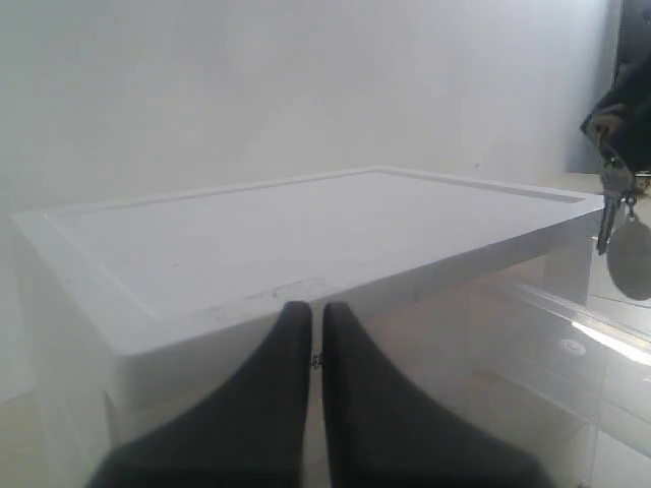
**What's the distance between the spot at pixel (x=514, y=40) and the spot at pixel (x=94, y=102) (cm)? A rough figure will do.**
The distance is about 103 centimeters.

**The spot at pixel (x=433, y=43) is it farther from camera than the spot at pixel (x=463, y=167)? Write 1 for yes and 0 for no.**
0

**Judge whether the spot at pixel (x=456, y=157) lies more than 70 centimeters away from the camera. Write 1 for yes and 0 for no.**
1

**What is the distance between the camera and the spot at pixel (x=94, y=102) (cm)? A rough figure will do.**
Around 52 centimeters.

